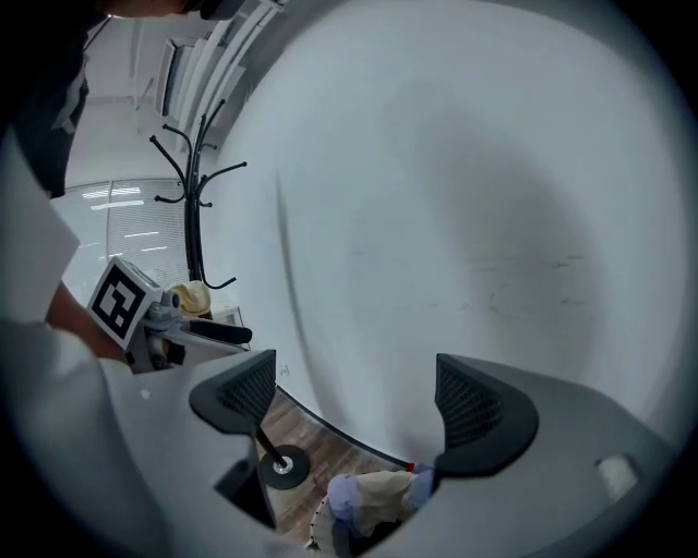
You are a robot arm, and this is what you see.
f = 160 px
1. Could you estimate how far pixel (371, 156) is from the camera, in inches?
16.2
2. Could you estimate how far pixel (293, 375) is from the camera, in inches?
36.5
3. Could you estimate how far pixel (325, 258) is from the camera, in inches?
22.8
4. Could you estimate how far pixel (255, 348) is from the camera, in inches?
51.7
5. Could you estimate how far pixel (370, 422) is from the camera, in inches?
23.2
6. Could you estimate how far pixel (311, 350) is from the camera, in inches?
29.2
